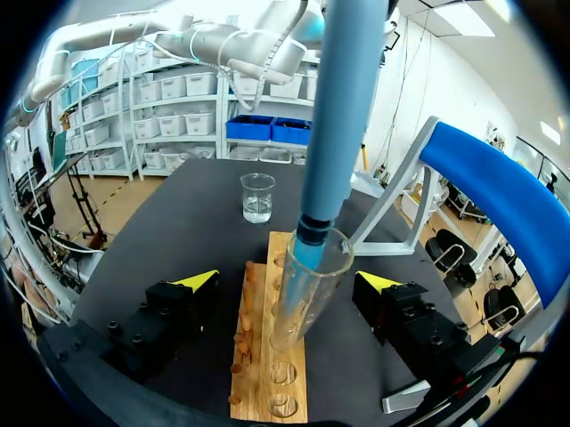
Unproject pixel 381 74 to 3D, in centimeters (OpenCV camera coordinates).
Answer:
(114.2, -164.6, 166.7)

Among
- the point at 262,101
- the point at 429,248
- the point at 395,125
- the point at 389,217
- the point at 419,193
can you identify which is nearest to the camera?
the point at 389,217

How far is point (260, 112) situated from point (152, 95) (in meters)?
1.30

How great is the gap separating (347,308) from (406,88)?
2.72m

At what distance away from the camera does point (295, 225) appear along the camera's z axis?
0.38m

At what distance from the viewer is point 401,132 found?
210.9cm

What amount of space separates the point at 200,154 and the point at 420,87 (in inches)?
117.00

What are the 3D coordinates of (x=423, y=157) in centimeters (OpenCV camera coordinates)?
(18.9, -7.0, 20.7)

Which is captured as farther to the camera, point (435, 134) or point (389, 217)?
point (389, 217)

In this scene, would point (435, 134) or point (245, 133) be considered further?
point (245, 133)

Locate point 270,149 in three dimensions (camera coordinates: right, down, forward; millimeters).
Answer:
(-206, -656, 2019)

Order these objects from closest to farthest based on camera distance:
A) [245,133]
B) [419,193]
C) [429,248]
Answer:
1. [429,248]
2. [245,133]
3. [419,193]

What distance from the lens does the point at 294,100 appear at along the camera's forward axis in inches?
56.65

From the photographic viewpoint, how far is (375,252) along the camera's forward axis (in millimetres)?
326

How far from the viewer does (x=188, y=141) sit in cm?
185.8

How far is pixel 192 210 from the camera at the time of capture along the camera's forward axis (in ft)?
1.24

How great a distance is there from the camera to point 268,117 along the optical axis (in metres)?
1.99

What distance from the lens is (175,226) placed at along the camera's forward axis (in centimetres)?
33.0

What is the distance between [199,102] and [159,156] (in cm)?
77.5

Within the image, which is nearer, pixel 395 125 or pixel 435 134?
pixel 435 134

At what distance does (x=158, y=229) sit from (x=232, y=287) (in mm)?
206

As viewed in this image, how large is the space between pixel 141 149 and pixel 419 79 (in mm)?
3799

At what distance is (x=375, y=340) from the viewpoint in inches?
7.56
